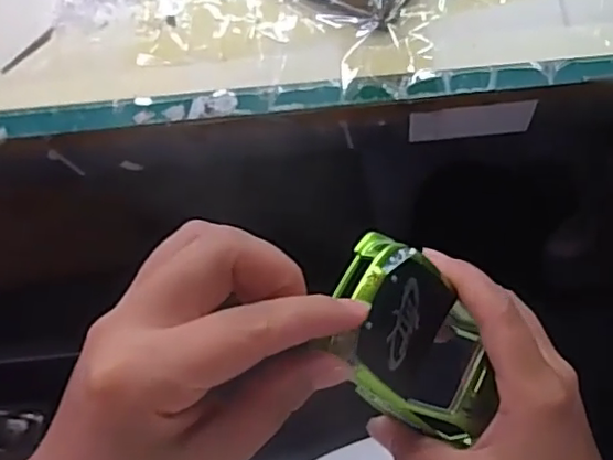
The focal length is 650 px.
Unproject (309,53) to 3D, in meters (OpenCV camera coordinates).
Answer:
(0.006, -0.106, 0.392)

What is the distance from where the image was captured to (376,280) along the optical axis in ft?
0.74

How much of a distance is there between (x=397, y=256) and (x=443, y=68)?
7.15 inches

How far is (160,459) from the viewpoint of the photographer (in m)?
0.20

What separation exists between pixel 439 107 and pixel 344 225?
0.796 feet

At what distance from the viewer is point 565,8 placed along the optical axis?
37.0cm

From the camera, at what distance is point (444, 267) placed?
0.25m

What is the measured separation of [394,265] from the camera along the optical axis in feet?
0.75

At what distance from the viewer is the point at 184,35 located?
1.352 feet

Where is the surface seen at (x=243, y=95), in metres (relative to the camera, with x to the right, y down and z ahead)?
(-0.032, -0.079, 0.391)

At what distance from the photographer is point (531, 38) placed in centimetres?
36.9

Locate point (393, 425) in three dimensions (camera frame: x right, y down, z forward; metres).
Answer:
(0.037, 0.078, 0.261)

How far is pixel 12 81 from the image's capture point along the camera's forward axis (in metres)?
0.42

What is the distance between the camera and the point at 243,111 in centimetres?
39.1
